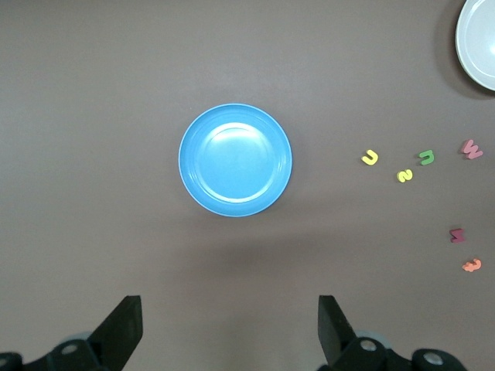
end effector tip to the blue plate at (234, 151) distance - 394 millimeters
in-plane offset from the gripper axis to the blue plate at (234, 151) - left by 17 millimeters, up by 97 millimeters
